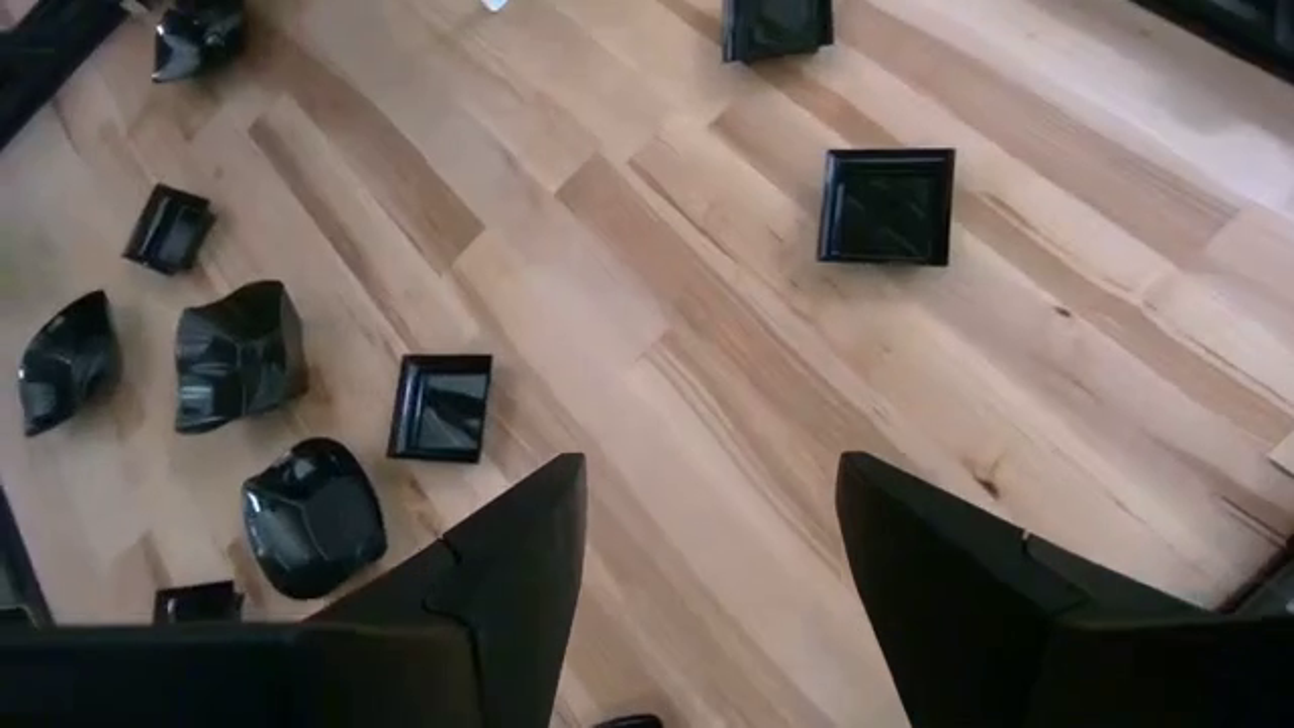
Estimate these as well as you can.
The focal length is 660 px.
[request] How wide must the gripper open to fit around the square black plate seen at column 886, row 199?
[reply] 6.1 cm.
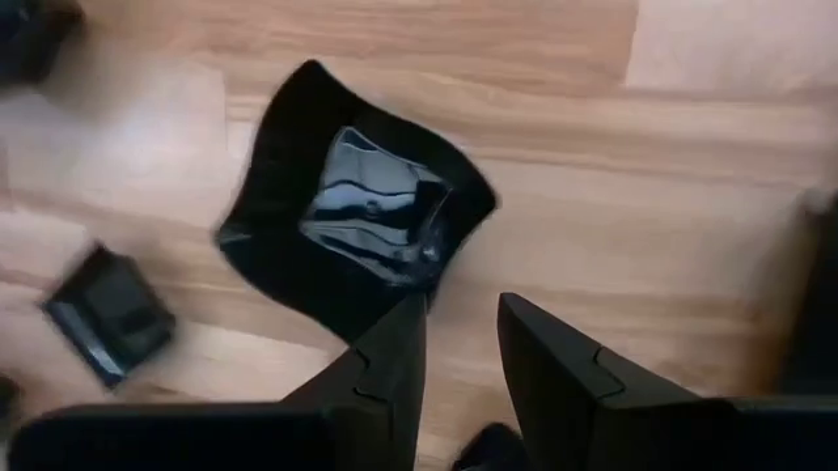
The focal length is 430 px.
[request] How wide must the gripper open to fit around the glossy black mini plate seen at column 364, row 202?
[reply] 9.4 cm.
